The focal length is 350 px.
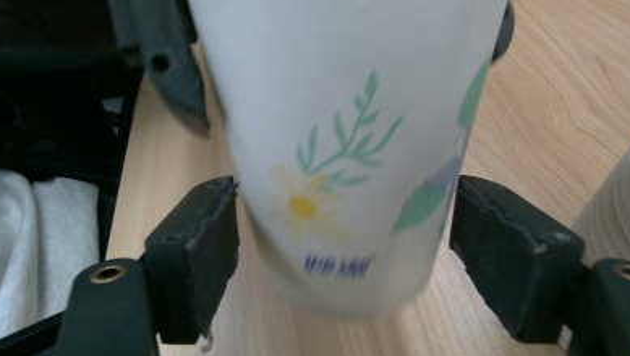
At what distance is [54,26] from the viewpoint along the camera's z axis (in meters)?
0.25

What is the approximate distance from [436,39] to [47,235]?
296 mm

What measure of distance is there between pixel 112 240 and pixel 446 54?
241 mm

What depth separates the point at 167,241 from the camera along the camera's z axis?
2.58 inches

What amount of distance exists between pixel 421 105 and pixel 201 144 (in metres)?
0.23

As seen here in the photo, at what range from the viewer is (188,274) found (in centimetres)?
6.6

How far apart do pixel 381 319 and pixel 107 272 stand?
13.4 cm

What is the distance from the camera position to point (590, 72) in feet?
0.76

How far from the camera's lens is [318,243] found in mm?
83

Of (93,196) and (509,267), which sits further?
(93,196)

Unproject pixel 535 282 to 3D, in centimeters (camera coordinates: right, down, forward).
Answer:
(4.1, 2.0, 6.5)

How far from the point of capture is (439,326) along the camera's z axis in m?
0.16

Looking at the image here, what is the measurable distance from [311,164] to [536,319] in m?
0.05

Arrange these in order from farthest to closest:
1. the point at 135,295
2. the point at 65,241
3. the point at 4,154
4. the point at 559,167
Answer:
the point at 4,154, the point at 65,241, the point at 559,167, the point at 135,295

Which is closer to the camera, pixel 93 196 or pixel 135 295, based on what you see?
pixel 135 295

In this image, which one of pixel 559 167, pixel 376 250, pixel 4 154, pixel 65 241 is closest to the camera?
pixel 376 250

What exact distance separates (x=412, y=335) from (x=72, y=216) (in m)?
0.26

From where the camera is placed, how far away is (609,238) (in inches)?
4.13

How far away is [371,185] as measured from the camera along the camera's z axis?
7.4cm

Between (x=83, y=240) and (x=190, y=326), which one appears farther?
(x=83, y=240)

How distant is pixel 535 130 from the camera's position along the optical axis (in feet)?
0.70

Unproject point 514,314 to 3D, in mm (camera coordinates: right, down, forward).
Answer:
(41, 28, 71)

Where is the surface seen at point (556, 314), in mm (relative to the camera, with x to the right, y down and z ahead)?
(46, 26, 67)
